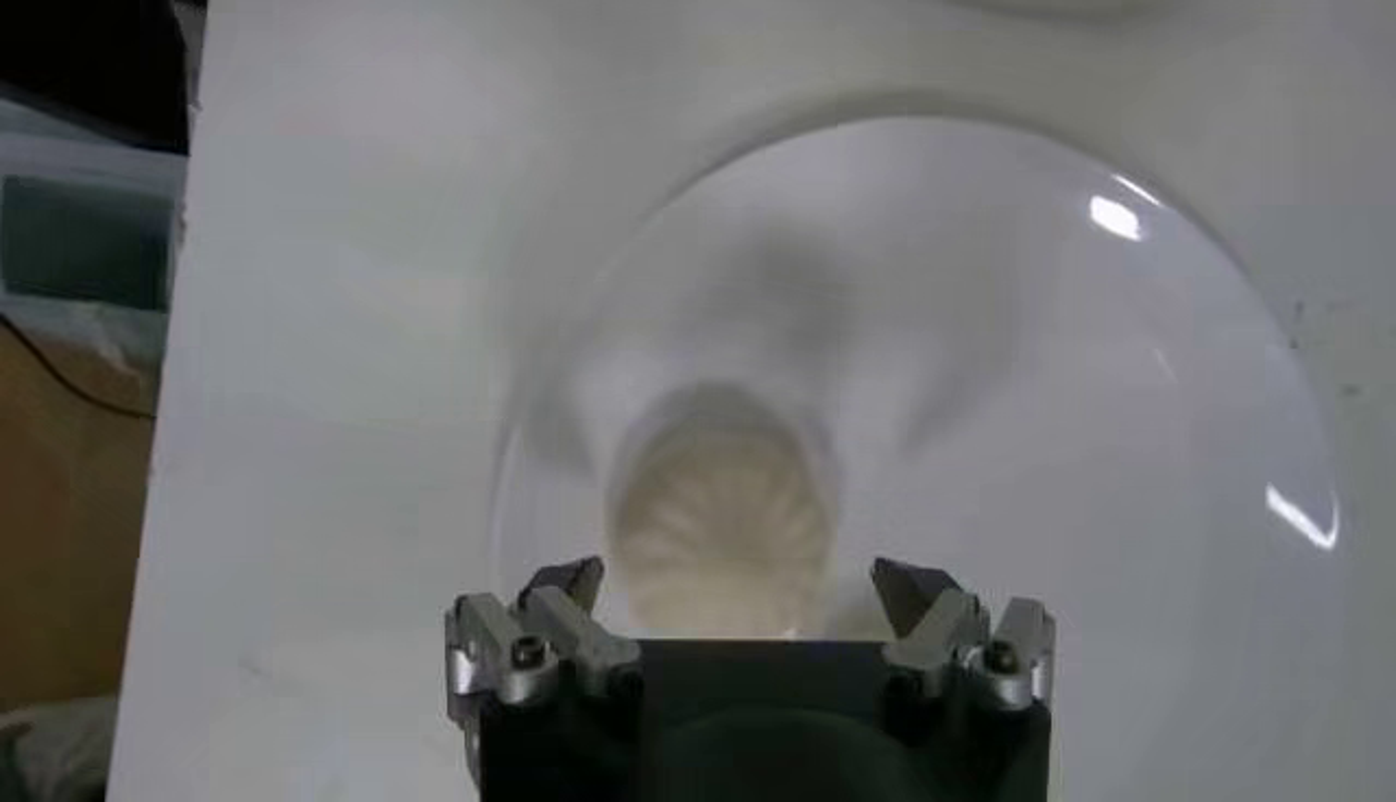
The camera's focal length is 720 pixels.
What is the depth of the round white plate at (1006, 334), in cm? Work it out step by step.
Physical size ~ 32.1 cm
Opposite edges: (588, 296), (1339, 572)
Size in pixels = sqrt((1339 - 588)**2 + (572 - 296)**2) = 800 px
Distance = focal length * physical size / size in pixels = 720 * 32.1 / 800 = 28.9 cm
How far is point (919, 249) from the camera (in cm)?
27.2
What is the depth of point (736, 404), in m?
0.274
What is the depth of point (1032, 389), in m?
0.284
